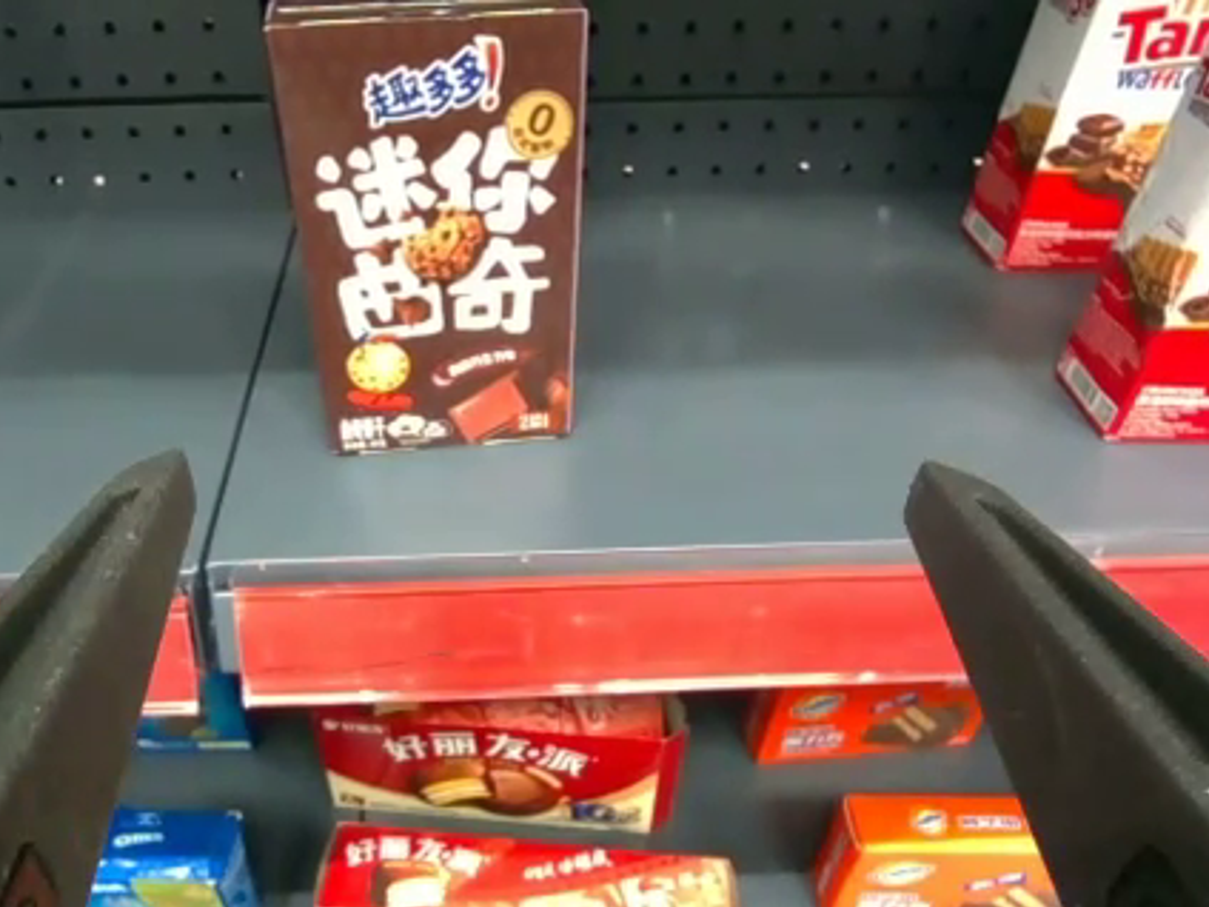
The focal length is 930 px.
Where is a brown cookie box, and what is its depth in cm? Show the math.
Position in the image: (429, 223)
Opposite edges: (297, 226), (580, 226)
Size in the image = 580 - 297 = 283 px
Physical size ≈ 8.7 cm
Distance = focal length · physical size / size in the image = 930 · 8.7 / 283 = 28.6 cm
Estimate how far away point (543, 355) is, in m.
0.32
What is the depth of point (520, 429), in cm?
33.9
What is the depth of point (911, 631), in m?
0.30
